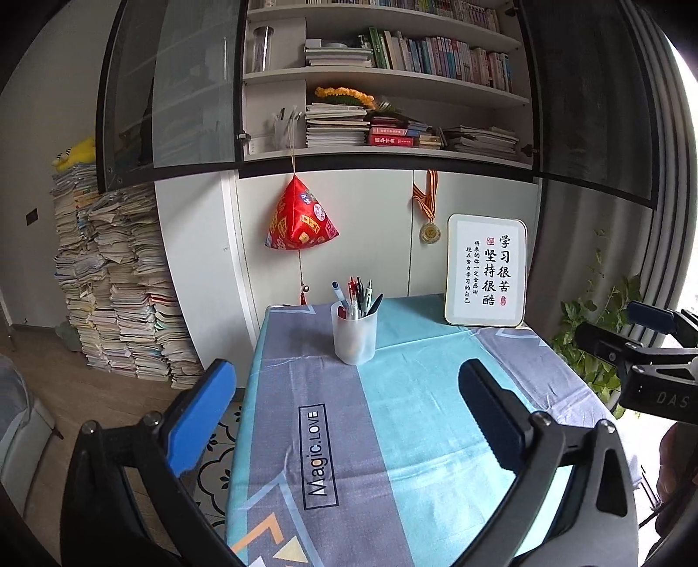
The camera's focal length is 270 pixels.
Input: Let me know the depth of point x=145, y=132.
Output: 20.2 inches
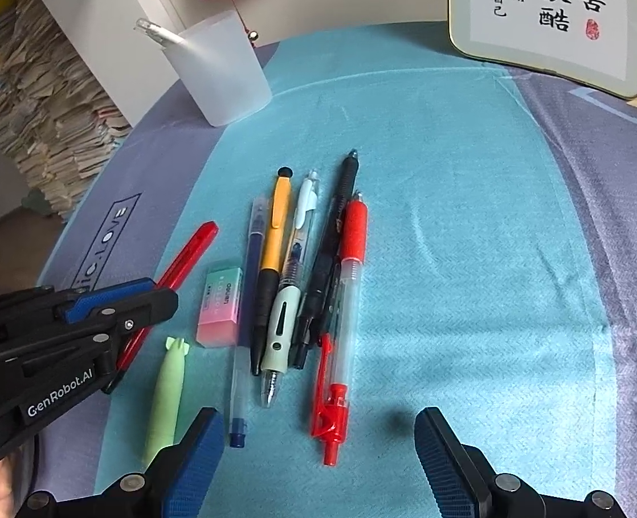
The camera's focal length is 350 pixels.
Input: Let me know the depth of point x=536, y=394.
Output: 4.3 inches
